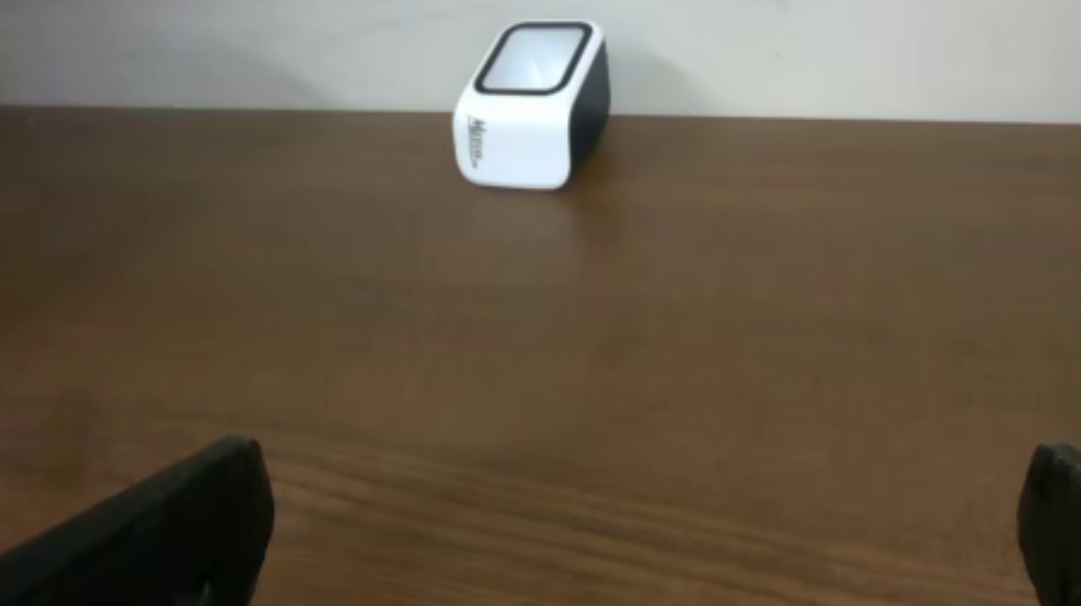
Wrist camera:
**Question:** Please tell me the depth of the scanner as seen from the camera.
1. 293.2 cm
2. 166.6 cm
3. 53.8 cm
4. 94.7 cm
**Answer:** 3

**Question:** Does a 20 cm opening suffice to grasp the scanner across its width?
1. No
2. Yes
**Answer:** 2

